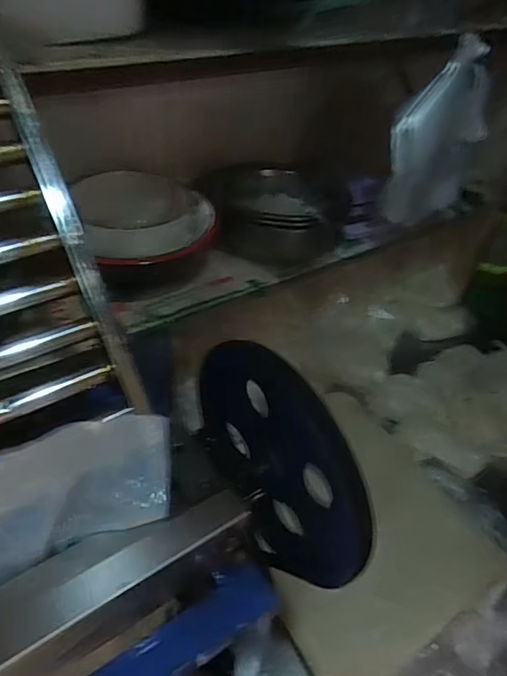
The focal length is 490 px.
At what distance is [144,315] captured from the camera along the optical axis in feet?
1.975

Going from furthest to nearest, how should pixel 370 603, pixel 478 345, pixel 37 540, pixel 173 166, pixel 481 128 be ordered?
1. pixel 478 345
2. pixel 173 166
3. pixel 481 128
4. pixel 370 603
5. pixel 37 540

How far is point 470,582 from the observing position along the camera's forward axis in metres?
0.720

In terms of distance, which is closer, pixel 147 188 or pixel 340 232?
pixel 147 188

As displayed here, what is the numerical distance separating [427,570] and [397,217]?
55.1 cm

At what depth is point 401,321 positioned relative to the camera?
3.425 feet

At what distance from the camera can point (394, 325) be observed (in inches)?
41.26

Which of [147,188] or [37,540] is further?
[147,188]

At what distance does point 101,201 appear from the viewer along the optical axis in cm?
62.6

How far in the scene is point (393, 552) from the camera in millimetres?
824

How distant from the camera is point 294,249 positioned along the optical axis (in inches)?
27.96

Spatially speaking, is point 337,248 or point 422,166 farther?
point 337,248

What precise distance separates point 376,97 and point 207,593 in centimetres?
84.2

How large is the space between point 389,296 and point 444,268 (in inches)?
4.84

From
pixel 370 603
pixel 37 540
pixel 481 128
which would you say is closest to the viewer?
pixel 37 540

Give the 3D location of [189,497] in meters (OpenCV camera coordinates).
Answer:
(-0.046, 0.116, 0.356)

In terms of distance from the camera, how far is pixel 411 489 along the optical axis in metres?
0.805

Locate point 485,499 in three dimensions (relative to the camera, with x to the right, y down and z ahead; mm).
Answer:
(338, 235, 715)

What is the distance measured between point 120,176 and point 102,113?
9.5 cm

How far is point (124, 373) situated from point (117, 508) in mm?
93

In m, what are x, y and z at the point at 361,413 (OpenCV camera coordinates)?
(0.194, 0.136, 0.881)

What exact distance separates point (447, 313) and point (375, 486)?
402 mm

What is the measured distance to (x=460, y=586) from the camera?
0.733 meters
